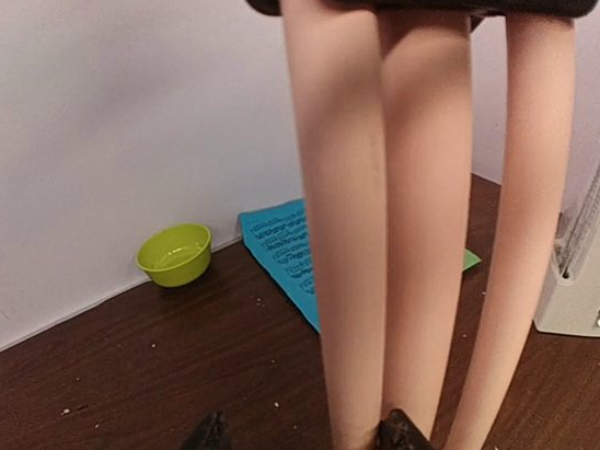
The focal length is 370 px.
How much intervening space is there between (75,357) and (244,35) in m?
0.507

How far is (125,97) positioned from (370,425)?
1.624 ft

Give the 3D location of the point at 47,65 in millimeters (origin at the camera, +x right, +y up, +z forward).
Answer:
(-325, 210, 370)

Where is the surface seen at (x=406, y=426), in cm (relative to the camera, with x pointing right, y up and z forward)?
(2.6, -4.8, 7.7)

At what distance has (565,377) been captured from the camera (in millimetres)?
275

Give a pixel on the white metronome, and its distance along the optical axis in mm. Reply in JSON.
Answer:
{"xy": [592, 249], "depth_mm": 268}

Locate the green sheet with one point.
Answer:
(471, 260)

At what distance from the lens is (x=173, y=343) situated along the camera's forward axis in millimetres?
409

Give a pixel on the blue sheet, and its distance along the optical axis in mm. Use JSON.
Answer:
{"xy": [286, 254], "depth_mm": 518}

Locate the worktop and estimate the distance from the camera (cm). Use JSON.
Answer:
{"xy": [72, 424], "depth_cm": 31.5}

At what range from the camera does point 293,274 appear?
476 mm

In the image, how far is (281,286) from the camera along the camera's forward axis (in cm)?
45.6

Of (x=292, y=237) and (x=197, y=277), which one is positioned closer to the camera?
(x=197, y=277)

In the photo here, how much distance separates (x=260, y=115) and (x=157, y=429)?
0.451 meters

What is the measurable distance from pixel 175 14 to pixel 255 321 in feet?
1.370

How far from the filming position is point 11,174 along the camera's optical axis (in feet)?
1.290

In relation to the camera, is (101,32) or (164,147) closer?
(101,32)

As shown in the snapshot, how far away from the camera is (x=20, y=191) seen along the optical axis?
407 mm

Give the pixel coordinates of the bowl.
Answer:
(175, 254)

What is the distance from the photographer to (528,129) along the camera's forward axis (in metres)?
0.056

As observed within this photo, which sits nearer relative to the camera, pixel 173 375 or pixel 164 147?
pixel 173 375

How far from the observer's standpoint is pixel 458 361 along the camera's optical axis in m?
0.326
